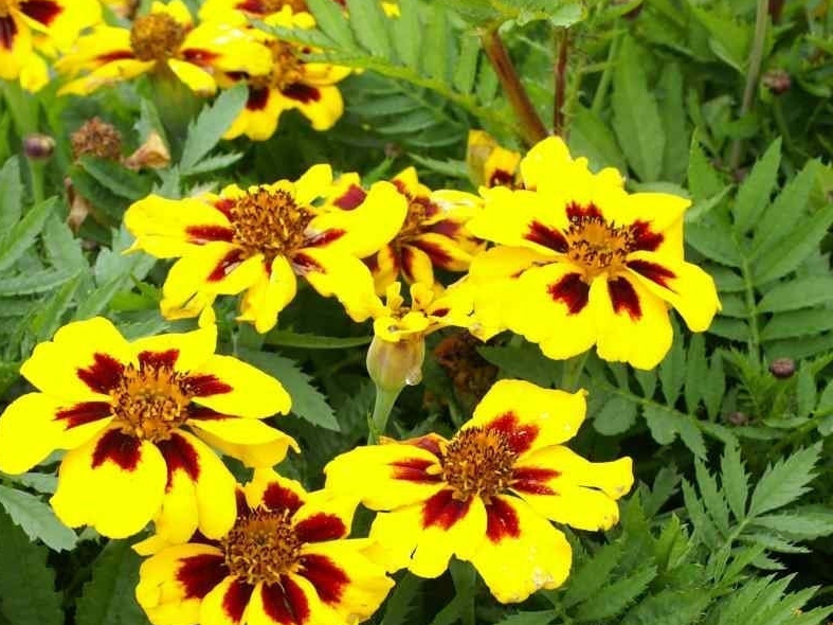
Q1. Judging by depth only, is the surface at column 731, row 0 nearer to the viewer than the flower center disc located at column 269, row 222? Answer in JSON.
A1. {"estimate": false}

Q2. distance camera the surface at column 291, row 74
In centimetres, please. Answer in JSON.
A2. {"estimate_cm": 46.5}

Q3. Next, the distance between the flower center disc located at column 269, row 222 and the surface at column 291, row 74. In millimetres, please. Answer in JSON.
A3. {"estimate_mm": 72}

